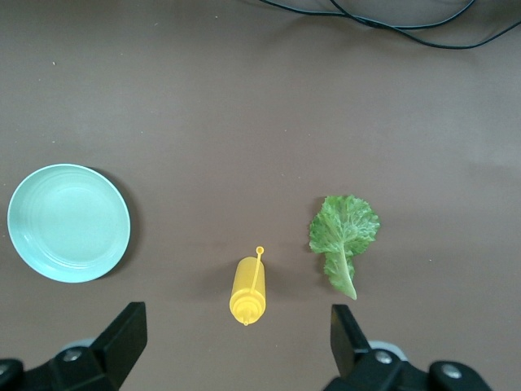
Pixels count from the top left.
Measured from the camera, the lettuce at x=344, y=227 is 529 mm away.
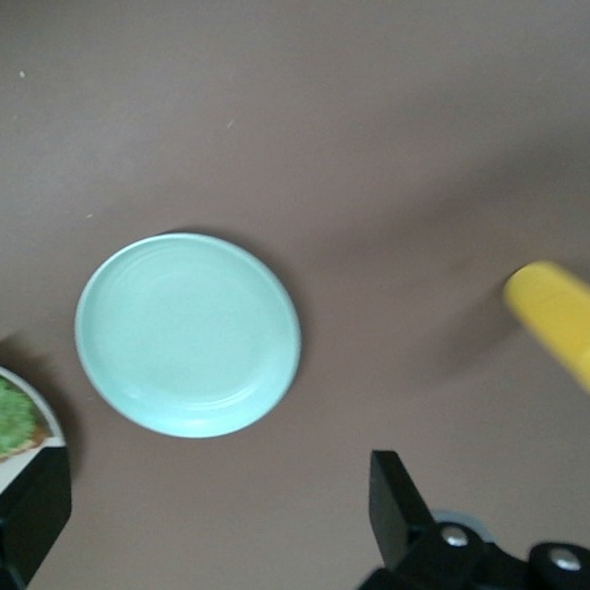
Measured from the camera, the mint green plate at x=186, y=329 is 471 mm away.
